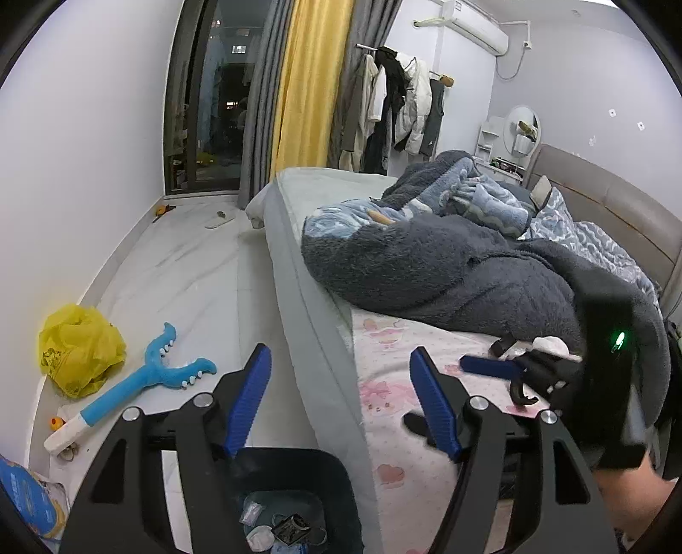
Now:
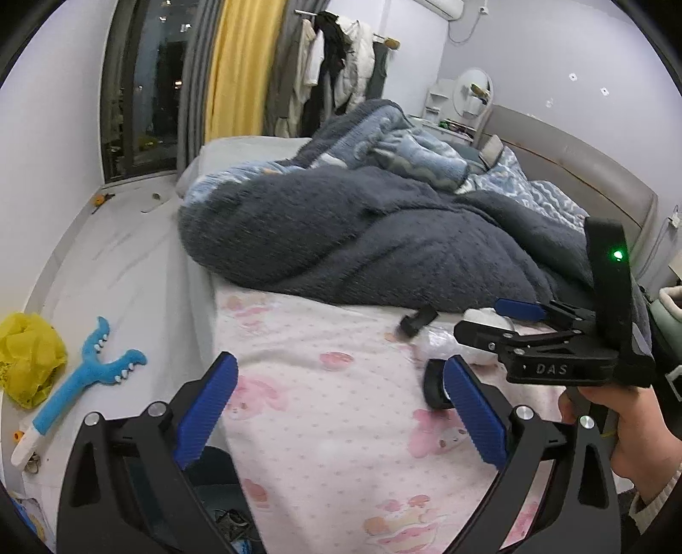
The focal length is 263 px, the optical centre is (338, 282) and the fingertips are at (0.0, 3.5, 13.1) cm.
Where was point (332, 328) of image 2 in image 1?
[448, 347]
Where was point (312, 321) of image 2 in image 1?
[433, 341]
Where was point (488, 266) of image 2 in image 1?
[550, 305]
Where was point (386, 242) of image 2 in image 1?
[484, 284]
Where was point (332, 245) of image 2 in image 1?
[450, 284]
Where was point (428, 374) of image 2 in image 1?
[512, 382]
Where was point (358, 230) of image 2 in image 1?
[465, 274]
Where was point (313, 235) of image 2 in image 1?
[439, 276]
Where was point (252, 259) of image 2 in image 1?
[391, 290]
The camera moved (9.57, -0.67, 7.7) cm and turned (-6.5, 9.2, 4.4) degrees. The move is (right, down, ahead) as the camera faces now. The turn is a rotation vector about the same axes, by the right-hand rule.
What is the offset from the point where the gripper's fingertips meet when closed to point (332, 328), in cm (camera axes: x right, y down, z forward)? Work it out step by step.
Same point in image 1: (448, 347)
Lens distortion: too large to triangulate
Estimated depth ≈ 24.3 cm
Right of the camera = (x - centre x) · depth / focal length = (332 - 338) · 24.3 / 263 = -0.6 cm
Down from the camera = (y - centre y) · depth / focal length = (328 - 282) · 24.3 / 263 = 4.3 cm
Offset = (right, down, depth) - fingertips = (-0.6, 4.3, 24.3) - (0.0, 3.5, 13.1) = (-0.6, 0.8, 11.2) cm
Would closing now pinch that exact spot? no
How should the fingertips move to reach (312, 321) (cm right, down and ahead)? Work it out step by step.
Same point in image 1: (433, 341)
Lens distortion: too large to triangulate
Estimated depth ≈ 24.7 cm
Right of the camera = (x - centre x) · depth / focal length = (312 - 338) · 24.7 / 263 = -2.4 cm
Down from the camera = (y - centre y) · depth / focal length = (321 - 282) · 24.7 / 263 = 3.7 cm
Offset = (right, down, depth) - fingertips = (-2.4, 3.7, 24.7) - (0.0, 3.5, 13.1) = (-2.4, 0.2, 11.6) cm
Would closing now pinch that exact spot? no
